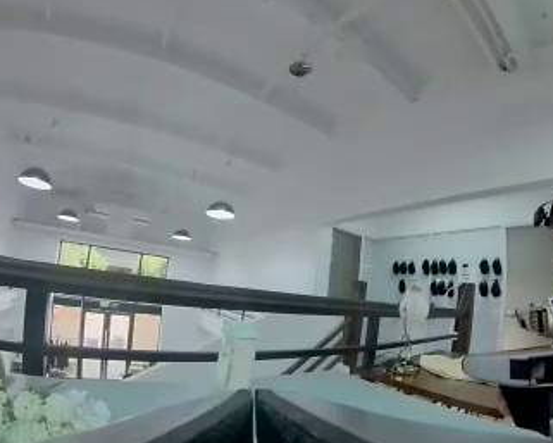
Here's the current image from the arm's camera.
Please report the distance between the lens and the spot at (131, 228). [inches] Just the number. 225.3
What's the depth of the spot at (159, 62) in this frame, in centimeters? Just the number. 285.9
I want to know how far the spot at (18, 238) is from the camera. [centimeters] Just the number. 439.7
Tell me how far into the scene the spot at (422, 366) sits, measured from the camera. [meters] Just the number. 1.025
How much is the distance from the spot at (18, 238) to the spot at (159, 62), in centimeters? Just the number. 531.2
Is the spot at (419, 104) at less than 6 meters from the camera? Yes
